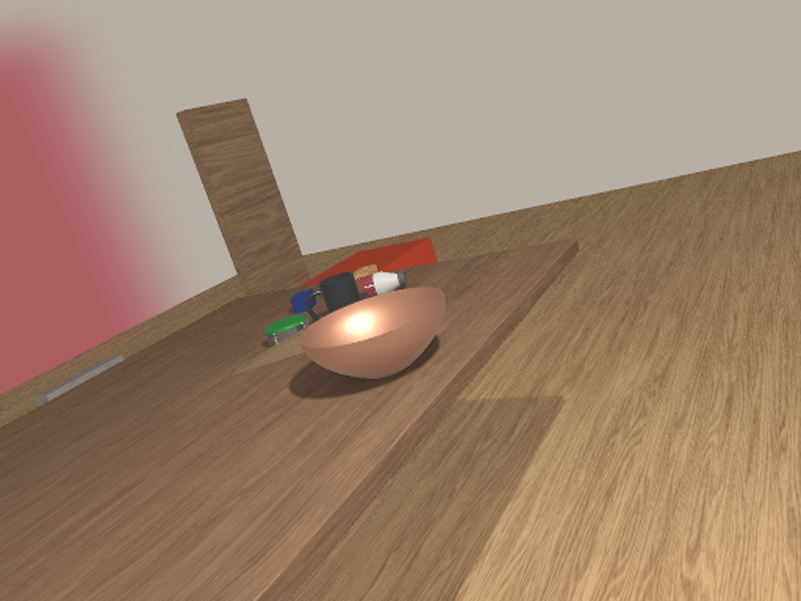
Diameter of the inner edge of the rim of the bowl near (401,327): 22cm
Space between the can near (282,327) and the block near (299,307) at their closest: 15cm
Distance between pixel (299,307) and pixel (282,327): 23cm
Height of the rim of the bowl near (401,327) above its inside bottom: 8cm
